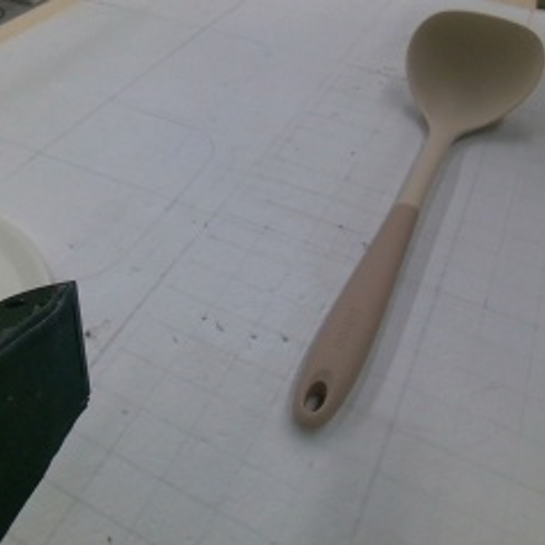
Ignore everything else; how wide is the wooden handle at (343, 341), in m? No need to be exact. About 0.02 meters, judging by the image.
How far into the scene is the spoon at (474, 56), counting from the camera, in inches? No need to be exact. 13 inches, roughly.
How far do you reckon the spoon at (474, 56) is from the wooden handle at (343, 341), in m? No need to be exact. That's roughly 0.24 meters.
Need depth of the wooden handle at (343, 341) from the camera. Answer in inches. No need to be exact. It's about 8 inches away.
